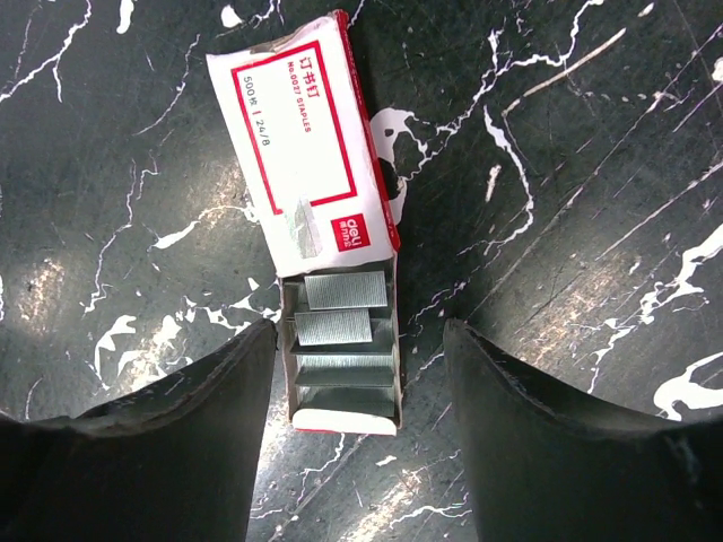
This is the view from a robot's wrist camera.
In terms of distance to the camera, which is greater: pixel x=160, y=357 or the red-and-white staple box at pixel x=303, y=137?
Pixel x=160, y=357 is further away.

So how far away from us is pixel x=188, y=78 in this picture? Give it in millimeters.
That's 136 mm.

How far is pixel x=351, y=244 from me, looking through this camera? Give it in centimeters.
About 13.4 cm from the camera.

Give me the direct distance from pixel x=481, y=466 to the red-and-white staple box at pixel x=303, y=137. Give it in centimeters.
Close to 9.7 cm.

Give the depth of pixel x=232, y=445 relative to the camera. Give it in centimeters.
I'd say 10.0 cm.

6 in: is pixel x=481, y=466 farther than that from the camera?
no

